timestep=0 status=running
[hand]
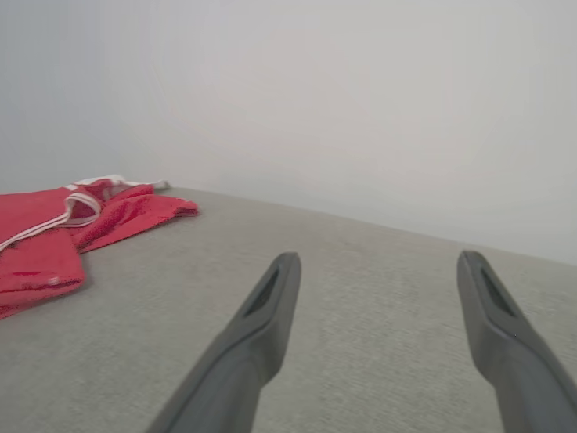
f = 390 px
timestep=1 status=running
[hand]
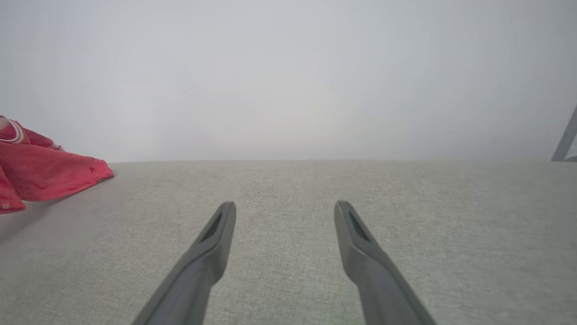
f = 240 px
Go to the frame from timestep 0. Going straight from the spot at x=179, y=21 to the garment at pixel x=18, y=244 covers 39.6 centimeters.
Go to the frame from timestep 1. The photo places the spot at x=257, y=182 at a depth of 32.9 centimeters.
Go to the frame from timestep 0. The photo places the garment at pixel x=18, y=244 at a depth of 43.8 centimeters.
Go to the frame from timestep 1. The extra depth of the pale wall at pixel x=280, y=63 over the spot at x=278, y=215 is 18.6 centimeters.
